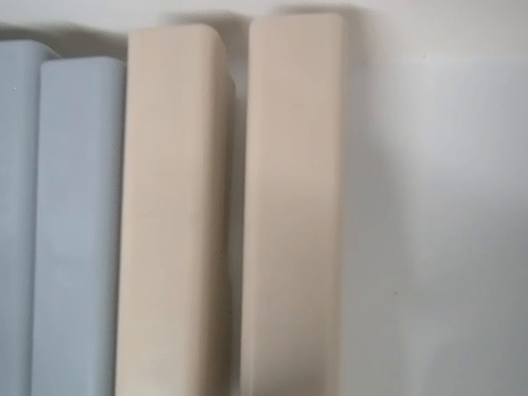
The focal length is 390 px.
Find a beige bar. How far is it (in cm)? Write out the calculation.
Position in the image: (297, 46)
Endpoints: (242, 289), (339, 291)
Span in the image = √((339 − 242)² + (291 − 289)²) = 97 px
Physical span ≈ 2.5 cm
Distance from the camera = focal length × physical span / span in the image = 390 × 2.5 / 97 = 10.1 cm
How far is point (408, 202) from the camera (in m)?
0.13
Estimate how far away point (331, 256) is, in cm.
9.9
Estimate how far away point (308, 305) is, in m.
0.10
